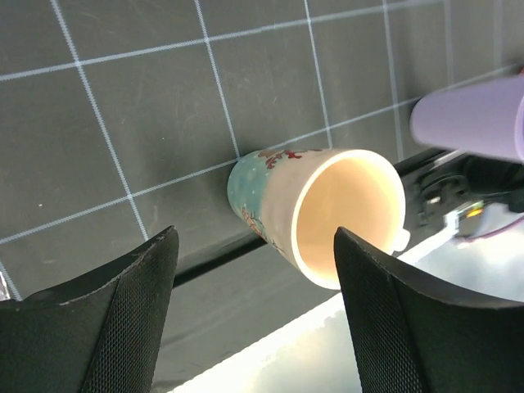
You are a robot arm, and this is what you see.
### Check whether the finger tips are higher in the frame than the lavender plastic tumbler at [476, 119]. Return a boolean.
False.

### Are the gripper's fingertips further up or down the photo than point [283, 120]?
In the photo, the gripper's fingertips appear further down.

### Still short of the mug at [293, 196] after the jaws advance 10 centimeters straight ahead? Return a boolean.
False

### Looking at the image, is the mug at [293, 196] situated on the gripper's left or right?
Right.

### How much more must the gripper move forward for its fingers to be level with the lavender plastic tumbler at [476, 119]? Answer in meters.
0.185 meters or so.

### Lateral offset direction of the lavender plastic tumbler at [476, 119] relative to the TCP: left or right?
right

